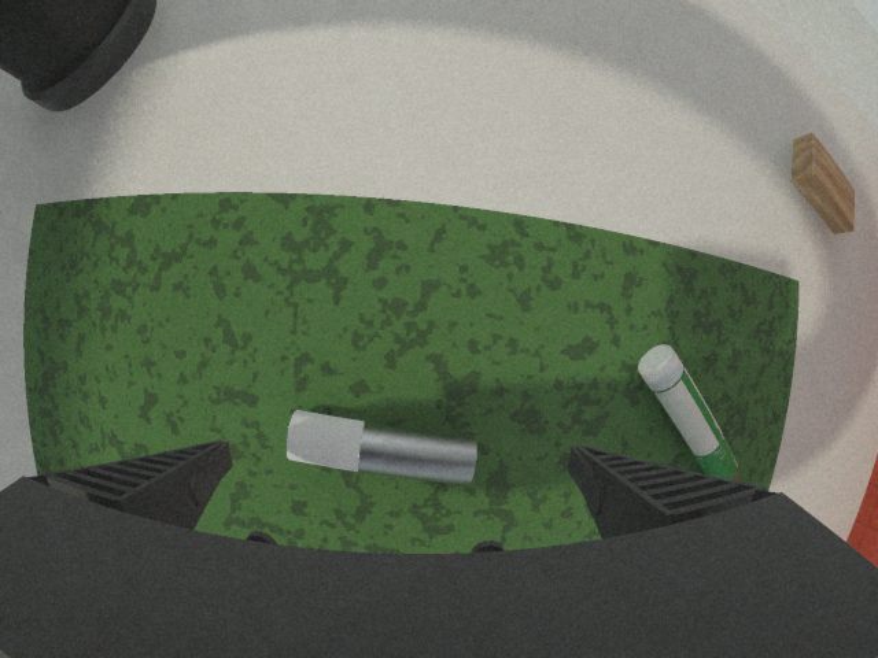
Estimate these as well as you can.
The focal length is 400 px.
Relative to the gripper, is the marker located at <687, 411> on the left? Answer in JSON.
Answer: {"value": false}
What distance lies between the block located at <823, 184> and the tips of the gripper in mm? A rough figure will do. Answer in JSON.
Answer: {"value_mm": 279}
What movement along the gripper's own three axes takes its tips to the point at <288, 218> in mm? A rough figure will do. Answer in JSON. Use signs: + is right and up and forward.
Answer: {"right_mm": -42, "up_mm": 71, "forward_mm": 47}
